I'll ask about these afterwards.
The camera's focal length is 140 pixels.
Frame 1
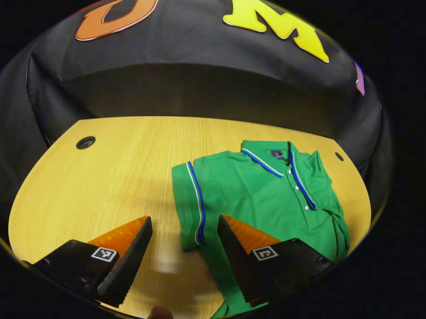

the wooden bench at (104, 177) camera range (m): 0.174
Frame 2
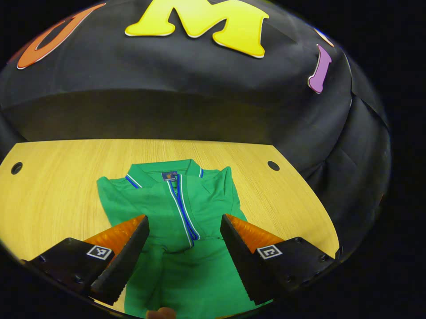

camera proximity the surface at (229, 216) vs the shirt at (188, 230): surface at (229, 216)
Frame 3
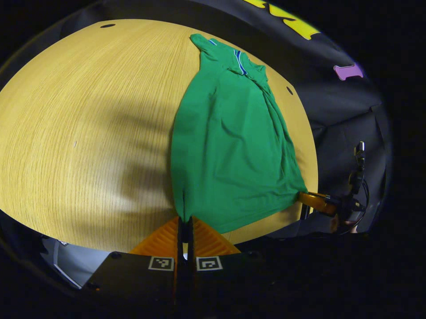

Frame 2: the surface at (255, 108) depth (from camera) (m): 0.392
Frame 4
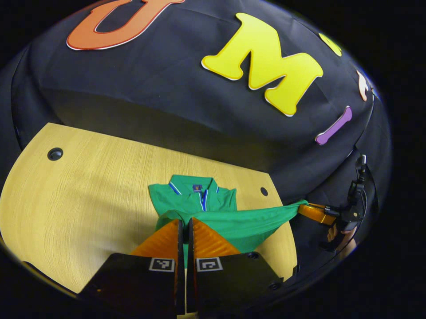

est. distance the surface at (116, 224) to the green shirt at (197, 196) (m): 0.244
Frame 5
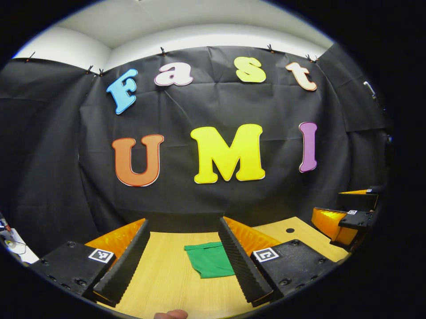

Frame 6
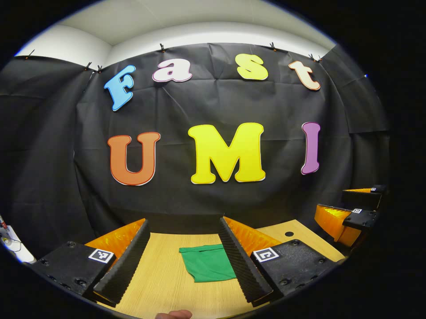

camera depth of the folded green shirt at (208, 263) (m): 0.230
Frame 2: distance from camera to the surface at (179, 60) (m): 0.225
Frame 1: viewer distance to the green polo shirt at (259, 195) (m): 0.212
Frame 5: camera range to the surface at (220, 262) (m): 0.236
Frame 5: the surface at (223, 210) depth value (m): 0.318
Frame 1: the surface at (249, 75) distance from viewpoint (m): 0.263
